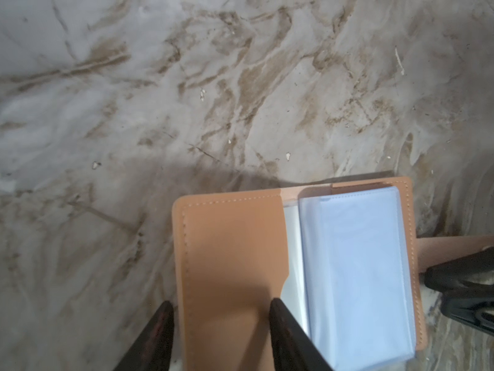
Question: Is the arm lined up on the opened salmon-pink leather card holder at pixel column 233, row 240, give or take 2 inches? Write 1 for yes and 0 for no.
Answer: 1

